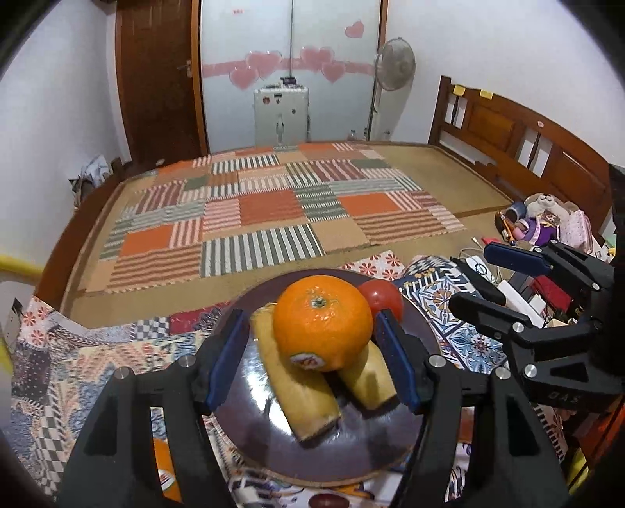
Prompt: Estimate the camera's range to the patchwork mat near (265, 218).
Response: Roughly 67 centimeters

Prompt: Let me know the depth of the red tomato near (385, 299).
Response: Roughly 18 centimeters

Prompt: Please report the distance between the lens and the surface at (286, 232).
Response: Roughly 62 centimeters

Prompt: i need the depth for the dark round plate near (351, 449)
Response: Roughly 13 centimeters

